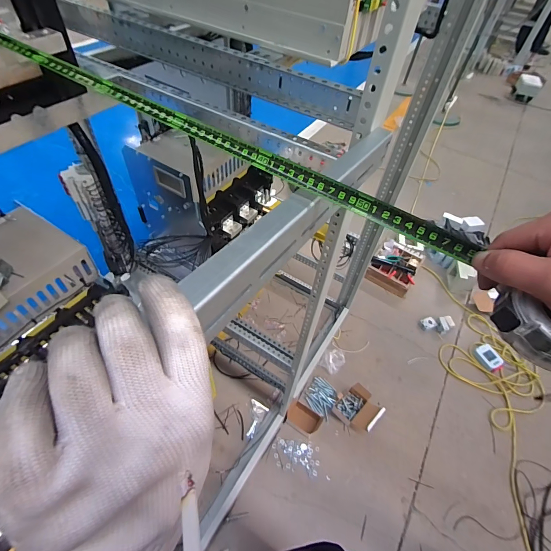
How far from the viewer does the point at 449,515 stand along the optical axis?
1394mm

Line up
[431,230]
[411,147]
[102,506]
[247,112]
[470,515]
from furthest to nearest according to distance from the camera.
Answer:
[470,515], [247,112], [411,147], [431,230], [102,506]

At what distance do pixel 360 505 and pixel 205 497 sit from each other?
657 mm

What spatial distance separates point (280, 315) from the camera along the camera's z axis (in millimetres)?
1896

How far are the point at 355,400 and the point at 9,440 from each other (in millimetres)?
1680

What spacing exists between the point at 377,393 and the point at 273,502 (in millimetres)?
715

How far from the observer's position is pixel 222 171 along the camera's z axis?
3.534 feet

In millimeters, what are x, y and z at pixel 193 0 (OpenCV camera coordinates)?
(-149, -502, 591)

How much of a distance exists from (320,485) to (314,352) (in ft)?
1.954

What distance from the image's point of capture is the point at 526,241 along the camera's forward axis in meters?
0.212

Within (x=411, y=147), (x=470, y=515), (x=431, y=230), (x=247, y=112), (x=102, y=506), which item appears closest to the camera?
(x=102, y=506)

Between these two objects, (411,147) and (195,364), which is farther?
(411,147)

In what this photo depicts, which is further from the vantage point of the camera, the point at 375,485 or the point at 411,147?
the point at 375,485

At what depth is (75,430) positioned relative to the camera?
12.4 centimetres

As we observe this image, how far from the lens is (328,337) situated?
5.845ft

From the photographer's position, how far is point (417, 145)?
110.7cm

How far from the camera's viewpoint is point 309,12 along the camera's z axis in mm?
505

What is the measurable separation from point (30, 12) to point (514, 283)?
0.620 metres

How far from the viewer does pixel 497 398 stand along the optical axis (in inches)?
70.14

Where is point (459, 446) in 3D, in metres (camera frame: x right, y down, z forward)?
(0.902, 0.839, 1.590)

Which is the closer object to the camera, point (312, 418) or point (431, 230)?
point (431, 230)

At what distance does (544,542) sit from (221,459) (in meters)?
1.425

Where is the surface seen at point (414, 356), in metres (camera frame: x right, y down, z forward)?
(0.796, 0.464, 1.856)
